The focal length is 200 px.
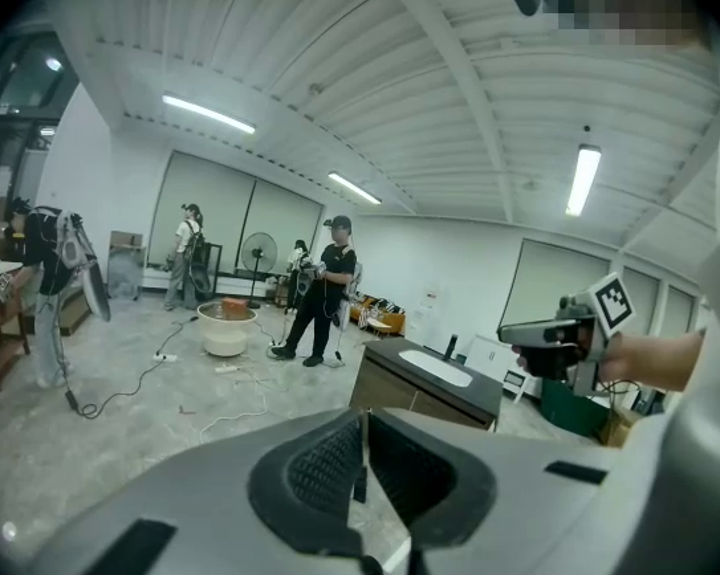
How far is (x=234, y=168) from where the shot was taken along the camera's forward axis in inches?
134.41

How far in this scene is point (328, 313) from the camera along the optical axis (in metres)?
2.04

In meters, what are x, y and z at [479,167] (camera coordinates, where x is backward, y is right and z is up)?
(-2.210, 1.529, 1.595)

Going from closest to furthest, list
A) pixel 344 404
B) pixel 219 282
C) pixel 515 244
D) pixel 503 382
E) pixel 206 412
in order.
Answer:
pixel 206 412 < pixel 344 404 < pixel 503 382 < pixel 515 244 < pixel 219 282

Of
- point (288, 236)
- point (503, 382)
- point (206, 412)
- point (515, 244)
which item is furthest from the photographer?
point (288, 236)

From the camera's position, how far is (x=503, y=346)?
253.8 centimetres

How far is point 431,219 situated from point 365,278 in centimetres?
213.6

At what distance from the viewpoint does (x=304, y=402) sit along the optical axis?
1508mm

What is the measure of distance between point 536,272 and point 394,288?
2.83 meters

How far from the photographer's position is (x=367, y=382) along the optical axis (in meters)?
1.13

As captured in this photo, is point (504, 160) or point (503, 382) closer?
point (504, 160)

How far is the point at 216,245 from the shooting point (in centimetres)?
325.6

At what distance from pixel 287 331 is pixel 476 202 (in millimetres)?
3817

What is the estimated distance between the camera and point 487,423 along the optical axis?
677mm

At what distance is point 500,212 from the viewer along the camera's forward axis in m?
3.02

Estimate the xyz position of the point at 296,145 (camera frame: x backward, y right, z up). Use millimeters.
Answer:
(-2917, -1043, 2366)

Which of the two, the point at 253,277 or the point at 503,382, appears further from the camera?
the point at 253,277

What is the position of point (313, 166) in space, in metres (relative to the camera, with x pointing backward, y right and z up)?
(-3.619, -0.902, 2.381)

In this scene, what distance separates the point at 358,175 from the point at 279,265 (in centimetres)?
268.2

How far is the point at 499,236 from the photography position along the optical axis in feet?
10.38

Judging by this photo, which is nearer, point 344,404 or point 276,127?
point 344,404

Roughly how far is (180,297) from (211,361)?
2.36 meters

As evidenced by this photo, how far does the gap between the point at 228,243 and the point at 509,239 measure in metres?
5.39
